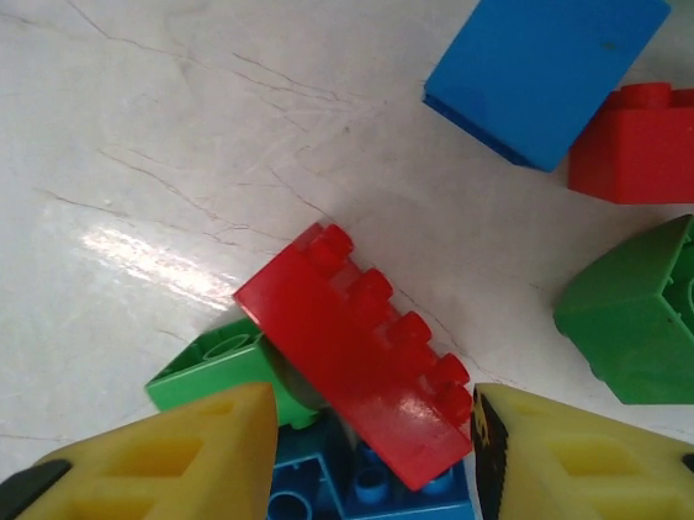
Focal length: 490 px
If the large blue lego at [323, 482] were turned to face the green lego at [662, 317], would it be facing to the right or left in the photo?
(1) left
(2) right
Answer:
(2)
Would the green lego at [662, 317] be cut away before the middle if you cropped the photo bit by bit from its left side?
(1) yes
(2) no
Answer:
(2)
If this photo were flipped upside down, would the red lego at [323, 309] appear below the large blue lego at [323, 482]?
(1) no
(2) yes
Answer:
(2)
